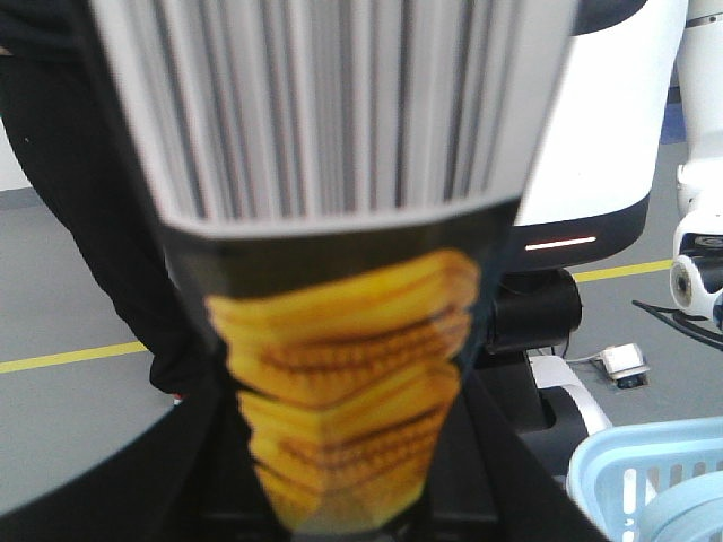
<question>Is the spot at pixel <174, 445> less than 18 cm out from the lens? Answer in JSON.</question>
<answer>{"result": true}</answer>
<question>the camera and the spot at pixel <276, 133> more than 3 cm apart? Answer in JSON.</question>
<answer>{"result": true}</answer>
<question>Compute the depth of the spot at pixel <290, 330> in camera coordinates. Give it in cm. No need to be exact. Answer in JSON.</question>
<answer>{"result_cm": 6}</answer>
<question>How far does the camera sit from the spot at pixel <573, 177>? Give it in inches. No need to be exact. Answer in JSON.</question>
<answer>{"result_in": 23}</answer>
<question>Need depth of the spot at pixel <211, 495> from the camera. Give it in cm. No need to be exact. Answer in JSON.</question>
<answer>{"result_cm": 8}</answer>
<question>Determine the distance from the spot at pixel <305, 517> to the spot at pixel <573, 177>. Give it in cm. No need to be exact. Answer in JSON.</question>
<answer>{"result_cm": 56}</answer>
